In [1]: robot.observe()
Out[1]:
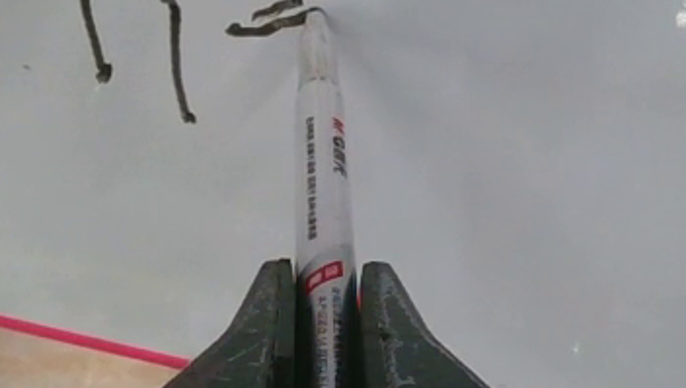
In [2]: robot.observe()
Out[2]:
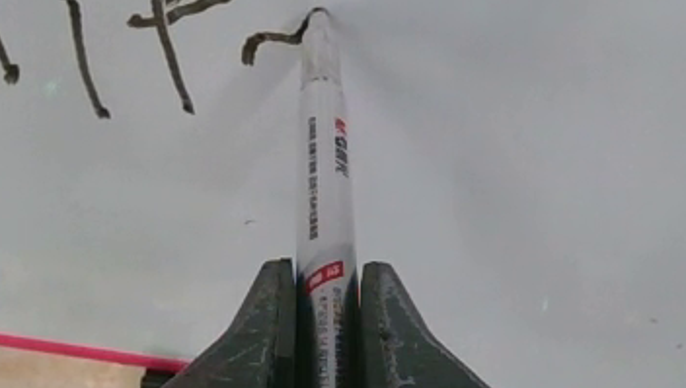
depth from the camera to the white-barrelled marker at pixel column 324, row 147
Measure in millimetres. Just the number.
158
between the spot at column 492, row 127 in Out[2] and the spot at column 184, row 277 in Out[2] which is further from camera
spot at column 184, row 277 in Out[2]
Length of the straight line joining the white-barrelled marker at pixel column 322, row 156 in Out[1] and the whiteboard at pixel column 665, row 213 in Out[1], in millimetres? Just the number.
114
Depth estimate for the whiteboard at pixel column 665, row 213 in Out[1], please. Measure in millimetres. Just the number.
223
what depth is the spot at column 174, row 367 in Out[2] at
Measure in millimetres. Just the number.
309
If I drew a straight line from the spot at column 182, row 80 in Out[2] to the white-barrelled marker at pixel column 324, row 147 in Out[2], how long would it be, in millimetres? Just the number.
69
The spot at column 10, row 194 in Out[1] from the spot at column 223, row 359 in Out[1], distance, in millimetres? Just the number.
176
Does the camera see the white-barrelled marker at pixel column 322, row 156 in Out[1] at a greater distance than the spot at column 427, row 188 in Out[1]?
no
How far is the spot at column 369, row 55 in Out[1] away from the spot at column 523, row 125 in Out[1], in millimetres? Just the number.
43
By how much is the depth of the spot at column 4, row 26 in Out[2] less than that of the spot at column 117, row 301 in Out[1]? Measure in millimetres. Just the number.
76
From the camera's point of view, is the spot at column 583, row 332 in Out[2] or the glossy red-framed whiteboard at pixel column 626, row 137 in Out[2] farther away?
spot at column 583, row 332 in Out[2]
